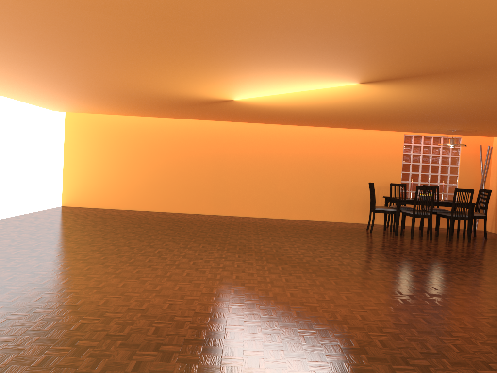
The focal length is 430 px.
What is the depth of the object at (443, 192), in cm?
699.2
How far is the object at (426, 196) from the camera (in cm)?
699.4
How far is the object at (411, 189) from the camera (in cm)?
690.5
